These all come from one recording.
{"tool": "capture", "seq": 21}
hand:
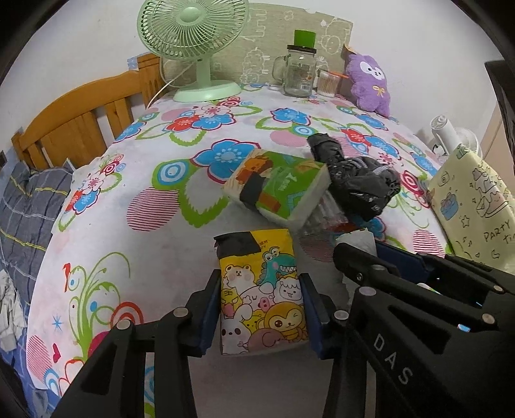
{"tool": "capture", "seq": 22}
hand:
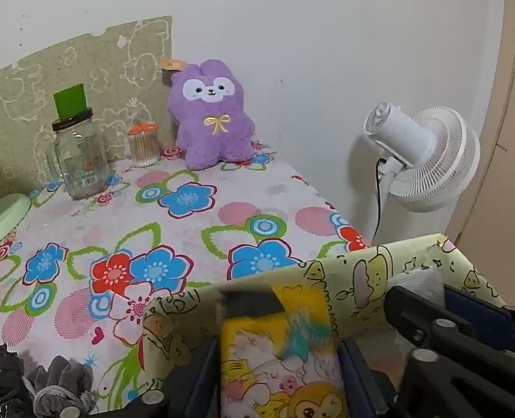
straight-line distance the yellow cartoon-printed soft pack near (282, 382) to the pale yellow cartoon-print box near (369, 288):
4 in
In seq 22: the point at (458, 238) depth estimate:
41 in
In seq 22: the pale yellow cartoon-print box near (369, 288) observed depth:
6 in
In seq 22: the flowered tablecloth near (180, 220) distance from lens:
14 in
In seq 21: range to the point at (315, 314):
3 in
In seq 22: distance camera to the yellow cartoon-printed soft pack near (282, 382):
3 in
